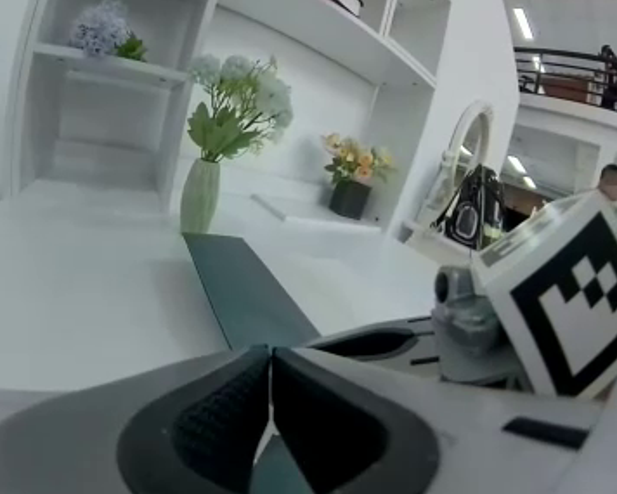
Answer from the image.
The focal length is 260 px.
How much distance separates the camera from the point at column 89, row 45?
roughly 23.6 centimeters

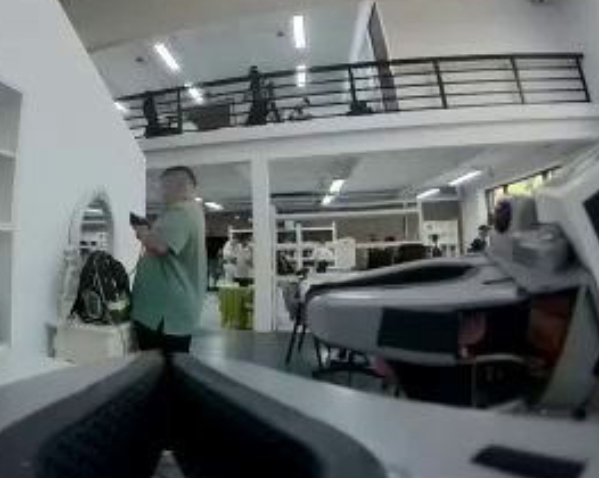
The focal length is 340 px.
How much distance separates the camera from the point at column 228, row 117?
roughly 504.7 centimeters

